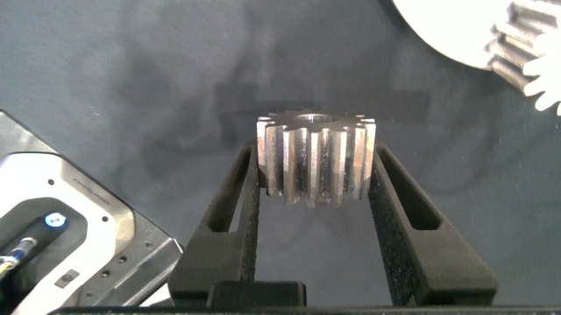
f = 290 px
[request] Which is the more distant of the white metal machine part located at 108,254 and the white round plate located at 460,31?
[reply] white metal machine part
